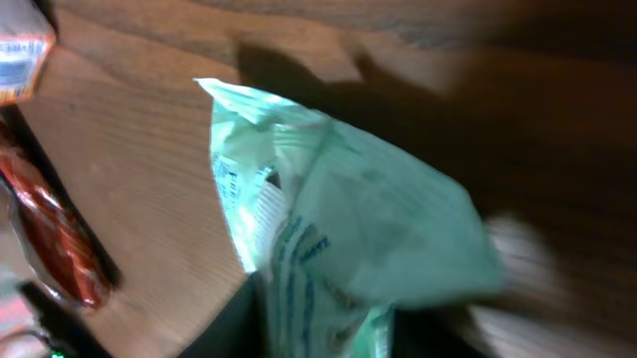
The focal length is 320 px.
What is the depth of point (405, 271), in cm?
6.8
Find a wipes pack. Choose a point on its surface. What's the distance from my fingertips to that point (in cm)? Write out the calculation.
Where the fingertips would meet: at (314, 296), depth ≈ 9.5 cm
Wipes pack: at (354, 225), depth ≈ 6.9 cm
Ahead = object depth - fingertip depth = 6.9 - 9.5 = -2.6 cm
Right of the fingertips ≈ 0.8 cm
Down from the fingertips ≈ -2.5 cm
Distance = √(ahead² + right² + down²) = √((-2.6)² + 0.8² + (-2.5)²) = 3.7 cm
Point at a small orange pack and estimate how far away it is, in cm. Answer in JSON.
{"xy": [27, 34], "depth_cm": 13.4}
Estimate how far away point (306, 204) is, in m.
0.069
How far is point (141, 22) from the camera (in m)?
0.106
